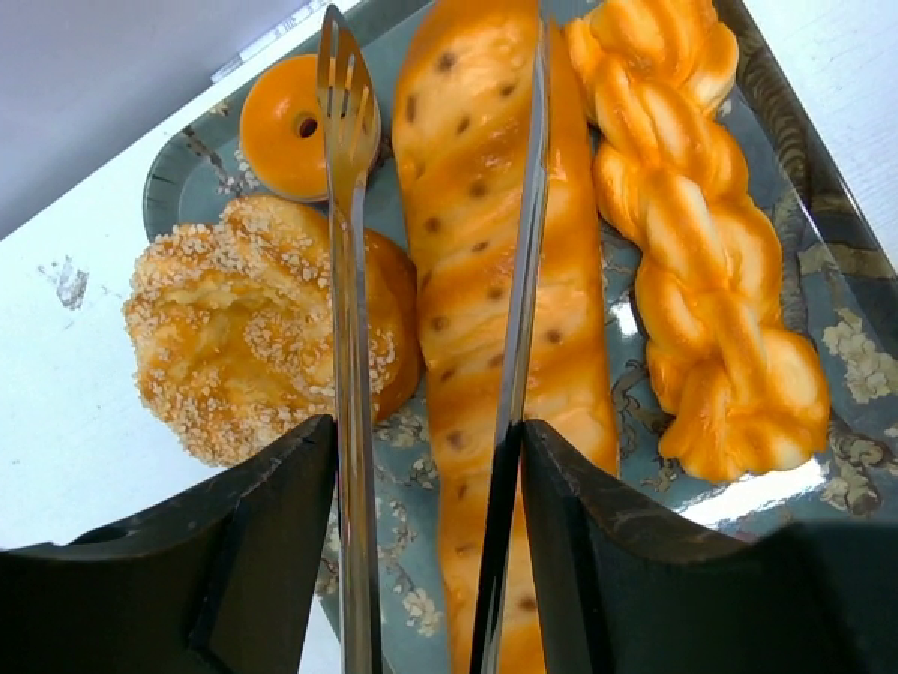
Query: To extend this photo's scene beyond the gripper, continuing away from the orange pastry at (281, 131), should I add canvas on the right or left edge?
a) right b) left
Result: a) right
Query: Should a centred tool travel away from or towards the right side of the frame to grab the tray at (844, 299)?
a) away from b) towards
Result: b) towards
Query: Which side edge, right or left, could the orange pastry at (281, 131) reach with the shorter sideways trip?
a) right b) left
Result: b) left
